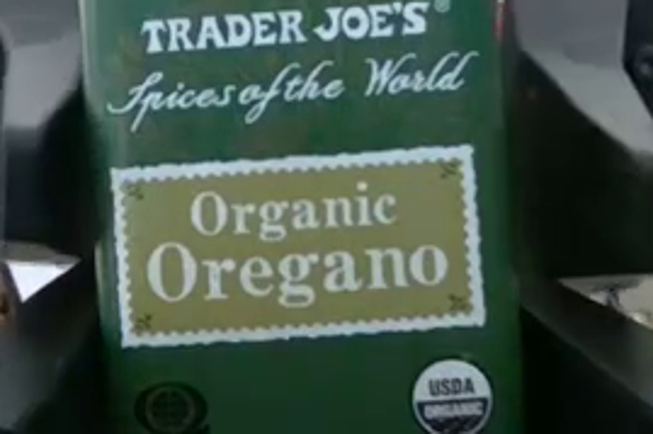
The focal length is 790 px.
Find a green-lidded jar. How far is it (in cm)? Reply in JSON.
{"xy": [311, 299], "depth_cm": 7.2}
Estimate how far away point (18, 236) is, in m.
0.077
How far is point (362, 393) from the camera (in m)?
0.071
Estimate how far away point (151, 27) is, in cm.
7.4
